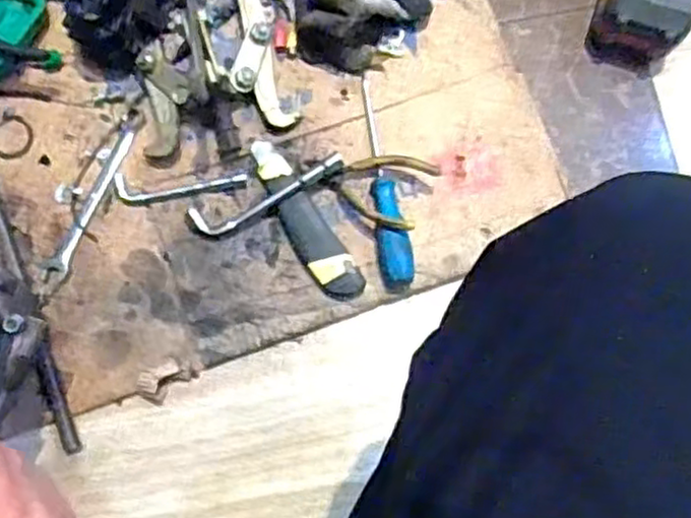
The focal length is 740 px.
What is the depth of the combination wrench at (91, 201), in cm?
67.2
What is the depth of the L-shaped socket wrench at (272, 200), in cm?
65.3
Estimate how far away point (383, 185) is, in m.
0.648
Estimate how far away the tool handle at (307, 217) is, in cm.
65.3
